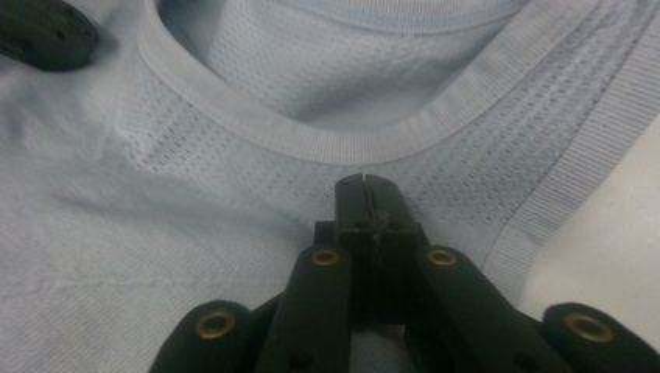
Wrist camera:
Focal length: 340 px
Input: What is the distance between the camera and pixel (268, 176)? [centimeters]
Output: 11.4 centimeters.
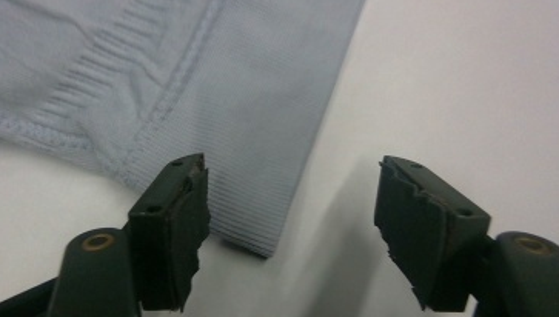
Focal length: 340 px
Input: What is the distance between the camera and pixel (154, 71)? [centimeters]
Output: 12.1 centimeters.
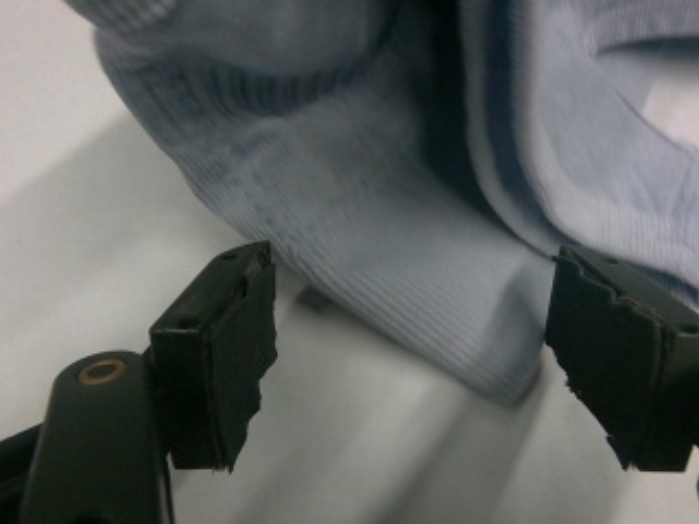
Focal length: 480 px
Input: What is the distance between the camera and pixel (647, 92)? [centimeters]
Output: 14.1 centimeters.
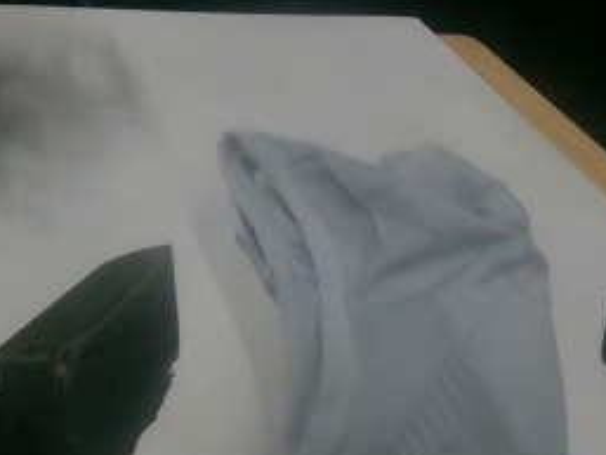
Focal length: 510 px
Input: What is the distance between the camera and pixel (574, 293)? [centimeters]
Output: 32.8 centimeters.
